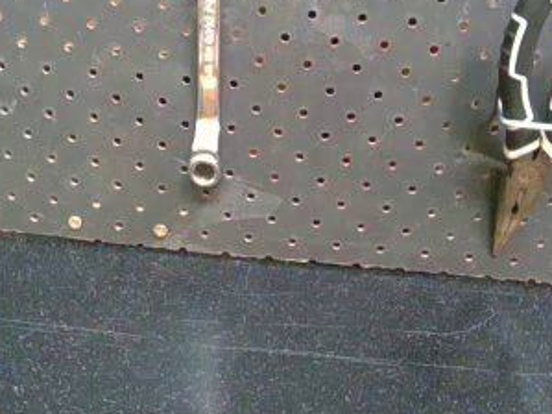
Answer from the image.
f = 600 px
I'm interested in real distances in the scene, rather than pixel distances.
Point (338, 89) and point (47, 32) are 16.0 cm apart.
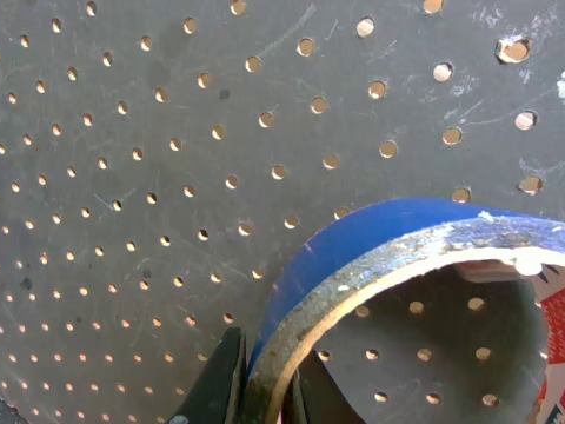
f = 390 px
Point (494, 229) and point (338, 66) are 7.6 cm apart.
